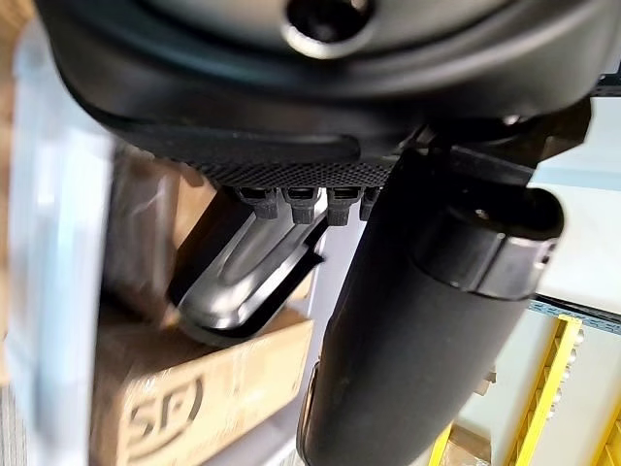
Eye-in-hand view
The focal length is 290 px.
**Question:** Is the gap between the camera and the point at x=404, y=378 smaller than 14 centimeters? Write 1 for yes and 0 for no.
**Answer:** 1

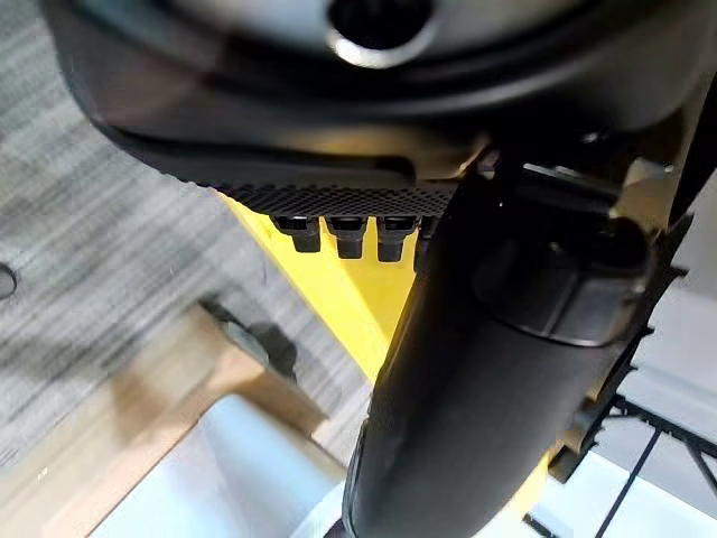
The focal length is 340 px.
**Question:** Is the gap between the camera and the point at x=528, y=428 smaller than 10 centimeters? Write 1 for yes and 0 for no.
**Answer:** 1

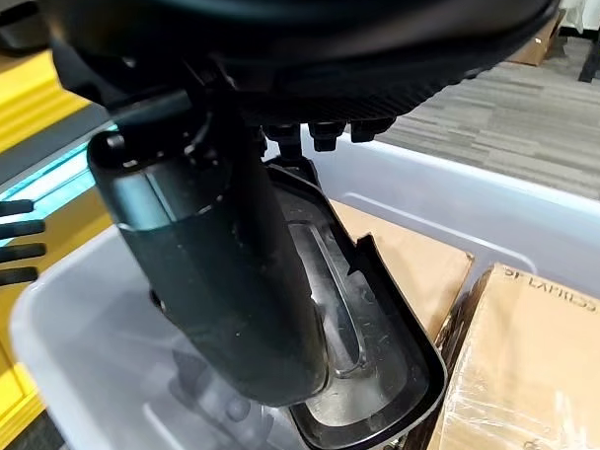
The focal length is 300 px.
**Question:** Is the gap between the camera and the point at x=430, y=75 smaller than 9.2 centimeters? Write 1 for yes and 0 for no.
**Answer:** 1

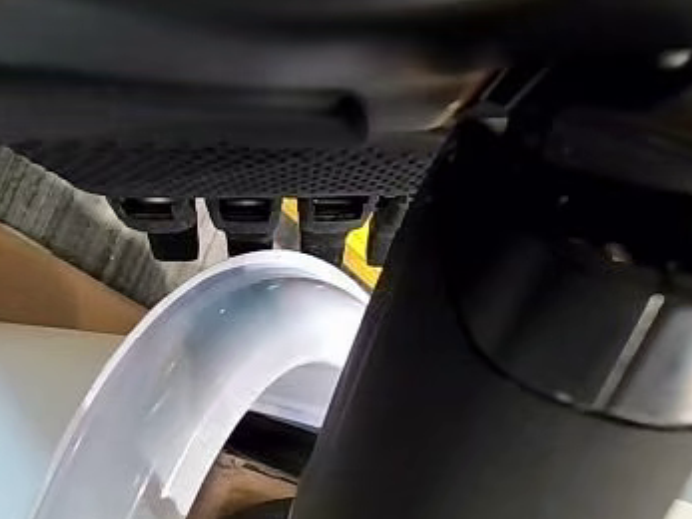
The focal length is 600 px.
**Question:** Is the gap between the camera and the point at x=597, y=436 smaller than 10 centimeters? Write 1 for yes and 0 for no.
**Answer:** 1

